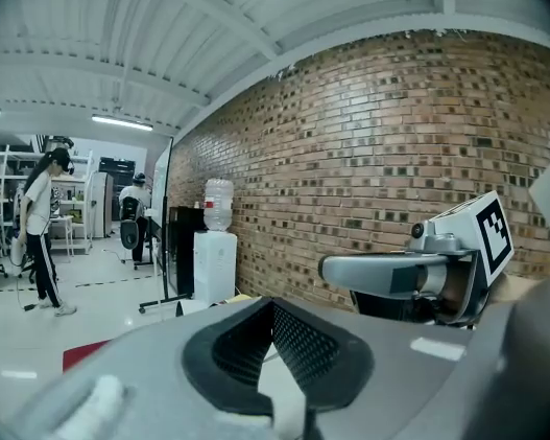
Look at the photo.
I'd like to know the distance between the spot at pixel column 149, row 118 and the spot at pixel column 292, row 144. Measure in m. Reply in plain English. The distance separating the spot at pixel column 149, row 118 and the spot at pixel column 292, row 144 is roughly 3.716 m.
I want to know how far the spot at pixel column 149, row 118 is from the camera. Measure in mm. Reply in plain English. The spot at pixel column 149, row 118 has a depth from the camera of 2597 mm.
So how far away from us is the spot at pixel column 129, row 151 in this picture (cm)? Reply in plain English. The estimated depth of the spot at pixel column 129, row 151 from the camera is 294.5 cm.
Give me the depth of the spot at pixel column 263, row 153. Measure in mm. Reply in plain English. From the viewpoint of this photo, the spot at pixel column 263, row 153 is 1326 mm away.
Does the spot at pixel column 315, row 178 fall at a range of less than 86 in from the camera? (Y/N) Y.
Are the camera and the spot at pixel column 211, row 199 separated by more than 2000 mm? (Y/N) N.
